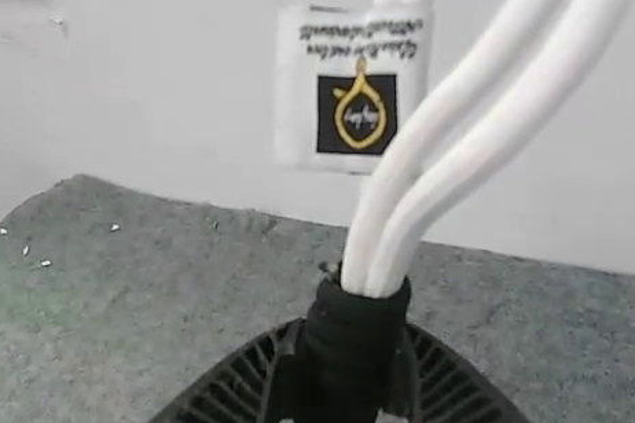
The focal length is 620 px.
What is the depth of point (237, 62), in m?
0.474
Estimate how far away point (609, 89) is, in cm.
36.2
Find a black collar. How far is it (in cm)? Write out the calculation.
Location: (341, 381)
Opposite edges: (297, 346), (391, 368)
Apparent span = √((391 - 297)² + (368 - 346)²) = 97 px
Actual span ≈ 1.9 cm
Depth = focal length × actual span / apparent span = 620 × 1.9 / 97 = 12.1 cm
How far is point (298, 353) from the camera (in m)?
0.120
